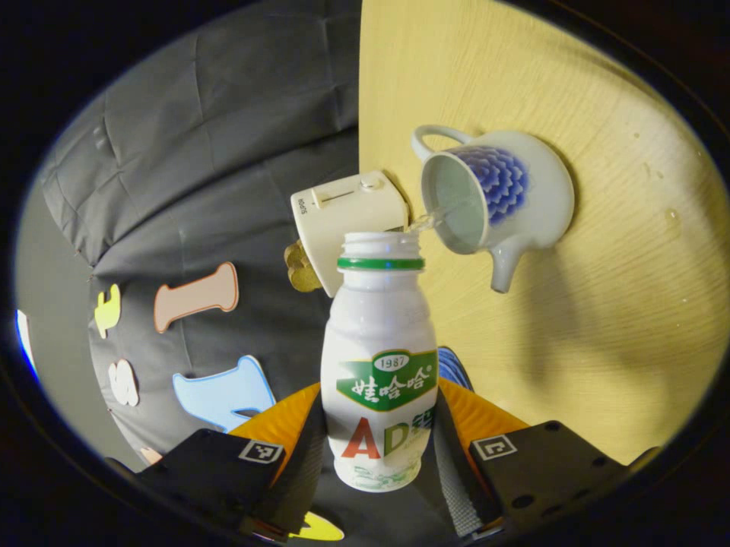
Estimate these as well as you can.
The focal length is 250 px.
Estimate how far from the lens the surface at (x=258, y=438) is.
7.0 cm
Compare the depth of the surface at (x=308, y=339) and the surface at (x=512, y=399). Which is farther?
the surface at (x=308, y=339)
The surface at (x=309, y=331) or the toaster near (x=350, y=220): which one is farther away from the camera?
the surface at (x=309, y=331)
